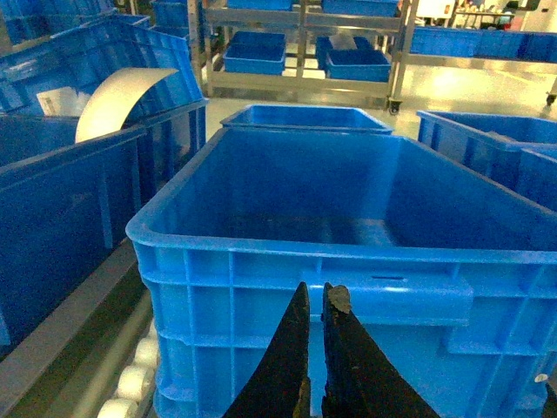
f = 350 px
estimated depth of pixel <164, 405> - 26.0 cm
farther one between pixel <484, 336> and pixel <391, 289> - pixel <484, 336>
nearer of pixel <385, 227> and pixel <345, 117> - pixel <385, 227>
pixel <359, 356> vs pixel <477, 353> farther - pixel <477, 353>
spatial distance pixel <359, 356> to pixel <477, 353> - 21.0 cm
